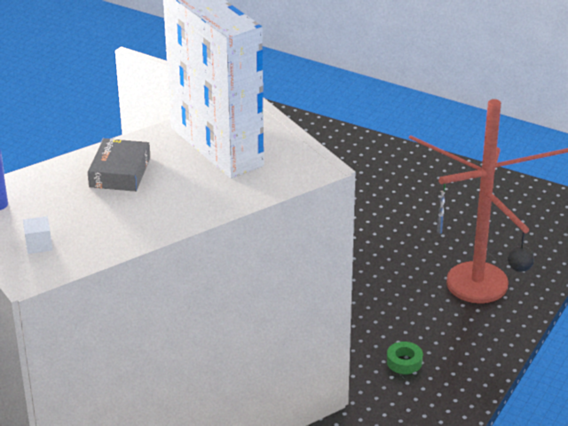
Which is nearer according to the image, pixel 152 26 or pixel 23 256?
pixel 23 256

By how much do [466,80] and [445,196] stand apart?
1865 millimetres

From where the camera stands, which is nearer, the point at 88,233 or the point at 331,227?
the point at 88,233

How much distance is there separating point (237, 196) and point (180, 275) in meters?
0.14

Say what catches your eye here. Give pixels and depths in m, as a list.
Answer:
- ball [521, 258]: 2.308 m

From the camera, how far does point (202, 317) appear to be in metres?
1.99

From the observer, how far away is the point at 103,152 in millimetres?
2010

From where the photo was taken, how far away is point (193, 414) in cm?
207.7

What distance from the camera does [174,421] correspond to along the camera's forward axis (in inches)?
81.13

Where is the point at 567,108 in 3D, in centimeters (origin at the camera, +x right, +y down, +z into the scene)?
(87.1, -32.0, 440.6)

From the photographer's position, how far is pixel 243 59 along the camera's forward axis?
1.91 meters

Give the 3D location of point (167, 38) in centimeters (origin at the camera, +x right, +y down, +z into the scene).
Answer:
(-16.4, -24.6, 202.1)

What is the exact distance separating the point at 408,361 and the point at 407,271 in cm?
26.3

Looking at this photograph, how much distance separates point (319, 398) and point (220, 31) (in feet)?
2.10

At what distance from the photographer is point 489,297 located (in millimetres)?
2474

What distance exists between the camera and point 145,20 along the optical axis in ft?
16.58

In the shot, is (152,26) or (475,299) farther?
(152,26)

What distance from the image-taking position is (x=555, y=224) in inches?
105.01
